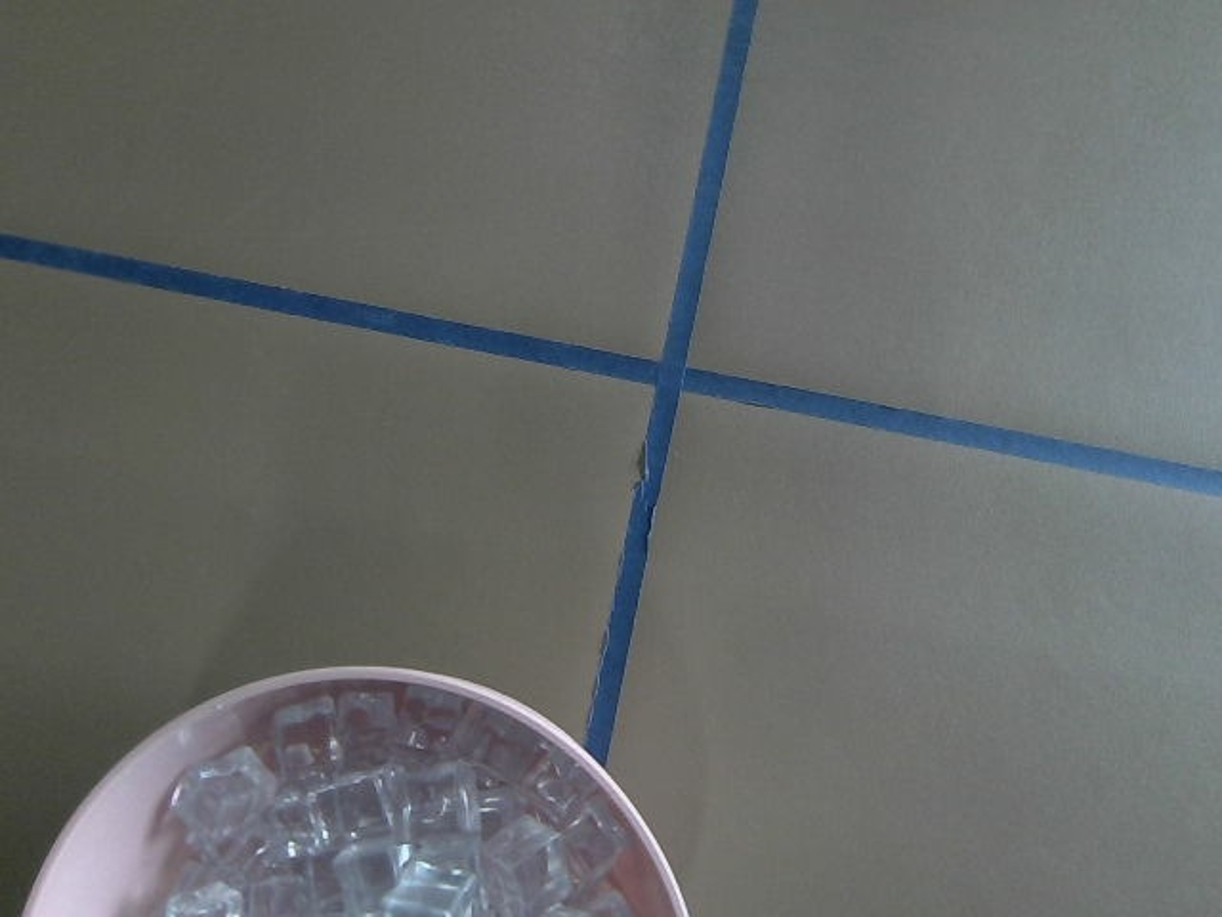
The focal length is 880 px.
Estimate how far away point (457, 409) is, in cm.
36.1
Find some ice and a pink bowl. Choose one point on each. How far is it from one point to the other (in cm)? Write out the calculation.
Ice: at (302, 726), depth ≈ 30.2 cm
Pink bowl: at (117, 858), depth ≈ 28.5 cm
Offset in the image plane ≈ 6.6 cm
Depth offset = 30.2 − 28.5 = 1.7 cm
Straight-line distance = √(offset in the image plane² + depth offset²) = √(6.6² + 1.7²) = 6.8 cm
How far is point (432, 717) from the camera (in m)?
0.30
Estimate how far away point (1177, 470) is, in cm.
35.7
